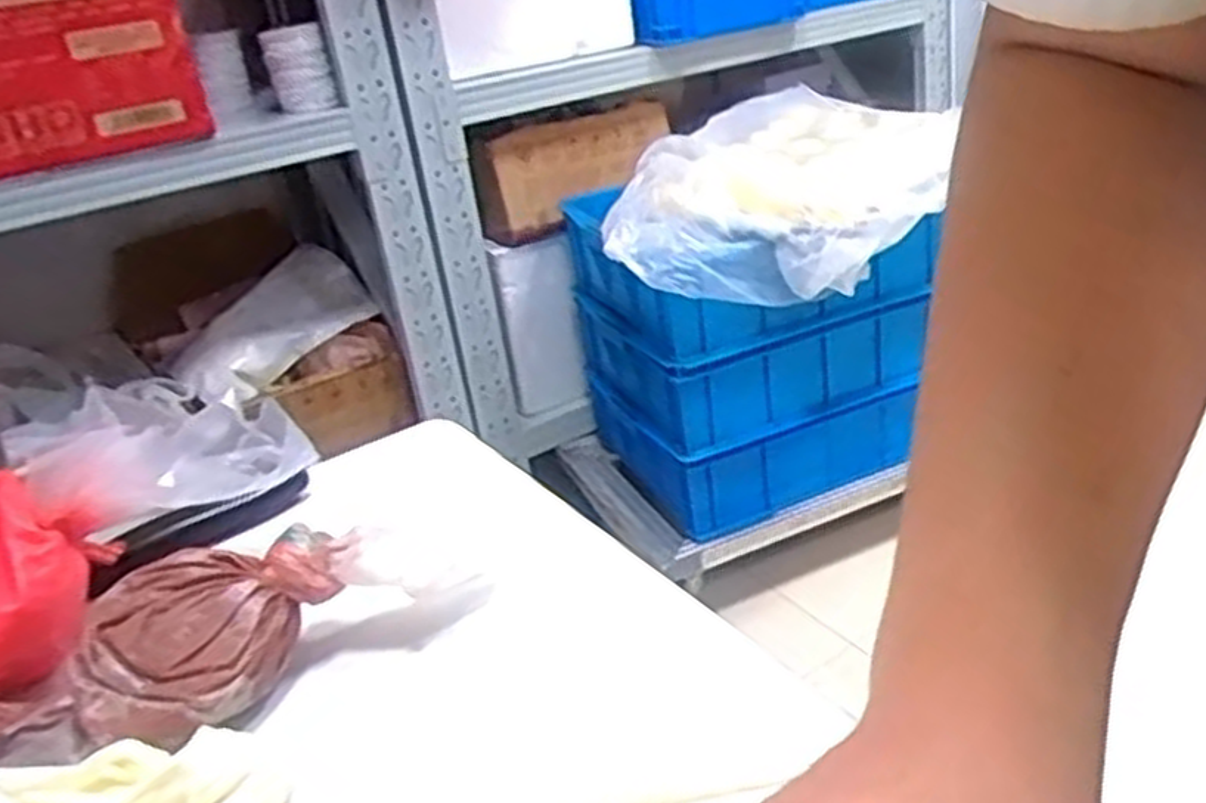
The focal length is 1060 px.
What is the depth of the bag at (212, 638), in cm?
36.8
